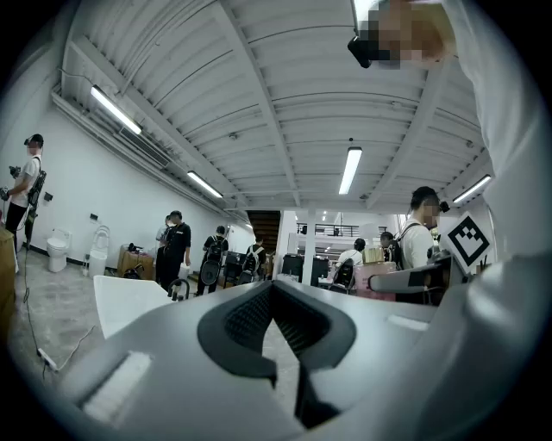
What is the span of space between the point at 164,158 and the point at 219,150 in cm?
135.3

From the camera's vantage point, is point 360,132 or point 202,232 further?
point 202,232

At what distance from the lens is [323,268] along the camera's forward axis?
3.431 metres

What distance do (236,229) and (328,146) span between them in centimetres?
535.8

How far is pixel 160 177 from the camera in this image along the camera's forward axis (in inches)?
99.08

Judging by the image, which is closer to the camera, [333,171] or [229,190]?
[333,171]

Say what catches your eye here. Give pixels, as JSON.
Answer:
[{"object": "tub", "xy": [120, 301]}]

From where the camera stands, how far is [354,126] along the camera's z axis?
4.726ft

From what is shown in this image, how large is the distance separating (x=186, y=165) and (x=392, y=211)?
19.074ft

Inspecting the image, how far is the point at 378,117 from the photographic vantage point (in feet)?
3.914

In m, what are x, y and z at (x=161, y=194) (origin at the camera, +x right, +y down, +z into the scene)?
(-3.170, -0.709, 2.920)

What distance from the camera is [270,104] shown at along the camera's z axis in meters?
1.282

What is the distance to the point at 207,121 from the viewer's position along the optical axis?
1632mm

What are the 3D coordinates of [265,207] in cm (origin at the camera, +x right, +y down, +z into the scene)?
(-34.0, -40.6, 420.6)

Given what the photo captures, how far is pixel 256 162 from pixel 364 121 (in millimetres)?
2026

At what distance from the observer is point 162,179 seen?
2612 millimetres

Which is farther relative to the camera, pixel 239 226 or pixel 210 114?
pixel 239 226

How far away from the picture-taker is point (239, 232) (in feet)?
20.615
